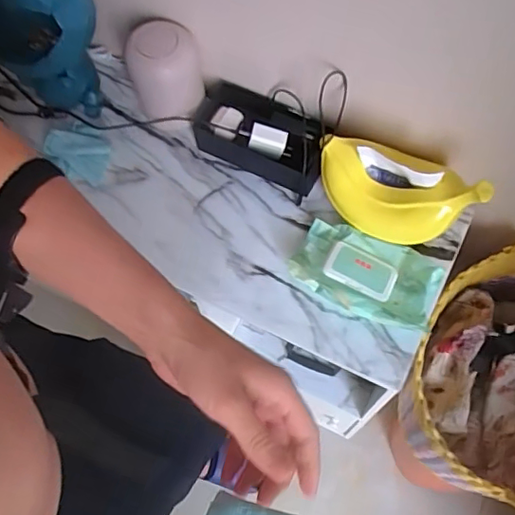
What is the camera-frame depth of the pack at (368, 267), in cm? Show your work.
Opposite edges: (293, 252), (435, 303)
Actual size across the view ≈ 20.5 cm
Size in pixels = sqrt((435 - 293)^2 + (303 - 252)^2) = 151 px
Focal length ≈ 550 px
Distance from the camera = focal length * actual size / size in pixels = 550 * 20.5 / 151 = 74.7 cm
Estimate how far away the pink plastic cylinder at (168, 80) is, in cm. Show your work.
Opposite edges: (164, 18), (164, 128)
Actual size across the view ≈ 15.8 cm
Size in pixels = 128 - 18 = 110 px
Distance from the camera = focal length * actual size / size in pixels = 550 * 15.8 / 110 = 79.0 cm
